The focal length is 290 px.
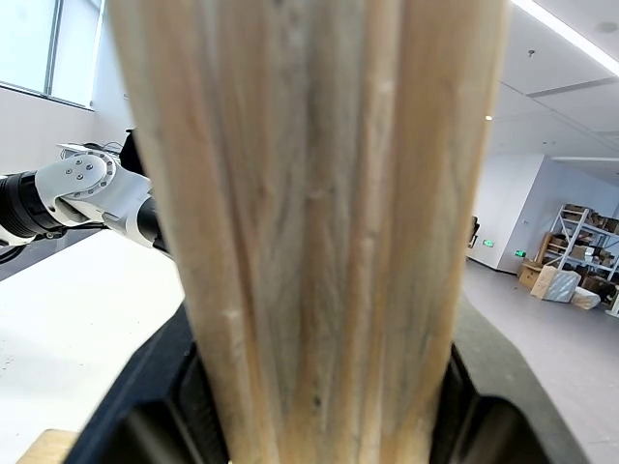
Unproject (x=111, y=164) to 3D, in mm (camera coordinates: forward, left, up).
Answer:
(279, 200, 77)

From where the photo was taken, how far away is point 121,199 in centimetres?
26.2

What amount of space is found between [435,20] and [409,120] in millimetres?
13

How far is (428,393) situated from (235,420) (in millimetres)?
41

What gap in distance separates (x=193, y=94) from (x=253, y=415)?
0.061m

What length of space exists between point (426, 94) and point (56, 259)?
62.3cm

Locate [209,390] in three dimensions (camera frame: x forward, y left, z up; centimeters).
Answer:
(6.1, 2.3, -3.0)

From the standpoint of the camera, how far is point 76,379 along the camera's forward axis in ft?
0.910

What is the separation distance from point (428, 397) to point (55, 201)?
13.70 inches

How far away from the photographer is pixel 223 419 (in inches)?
2.47

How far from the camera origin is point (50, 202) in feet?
0.889

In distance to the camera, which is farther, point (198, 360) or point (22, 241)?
point (22, 241)

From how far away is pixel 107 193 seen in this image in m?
0.266

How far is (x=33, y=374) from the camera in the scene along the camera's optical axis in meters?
0.268

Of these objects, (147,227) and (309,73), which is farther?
(147,227)

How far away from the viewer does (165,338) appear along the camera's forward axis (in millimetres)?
62

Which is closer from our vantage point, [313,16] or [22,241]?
[313,16]

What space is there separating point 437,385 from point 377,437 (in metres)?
0.018

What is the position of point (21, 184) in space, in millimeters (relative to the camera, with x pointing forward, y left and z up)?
(272, 281, 58)

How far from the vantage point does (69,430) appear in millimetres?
230

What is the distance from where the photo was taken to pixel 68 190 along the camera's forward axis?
0.267 metres
